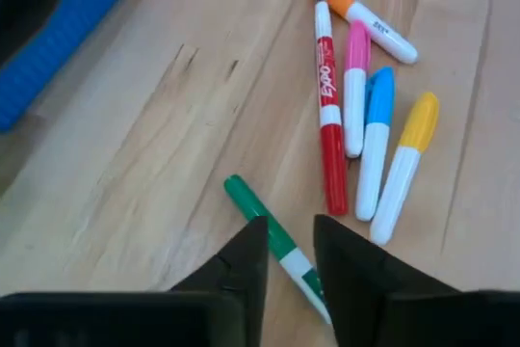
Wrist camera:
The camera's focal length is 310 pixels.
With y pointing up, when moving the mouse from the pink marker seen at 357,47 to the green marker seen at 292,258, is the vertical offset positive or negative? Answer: negative
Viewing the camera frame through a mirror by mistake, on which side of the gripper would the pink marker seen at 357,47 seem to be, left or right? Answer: left
